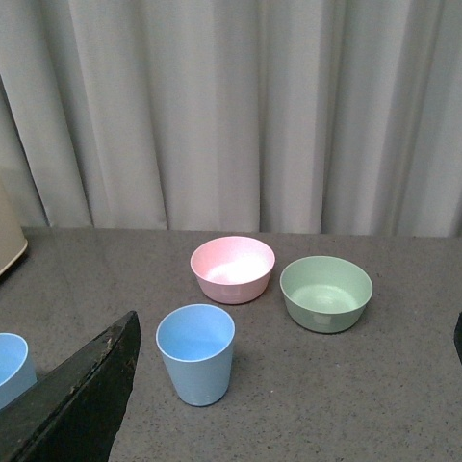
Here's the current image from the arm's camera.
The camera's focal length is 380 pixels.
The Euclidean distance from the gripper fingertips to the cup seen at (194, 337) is 33.5 cm.
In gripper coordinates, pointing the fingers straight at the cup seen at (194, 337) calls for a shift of 7.7 cm to the left and 23.3 cm down.
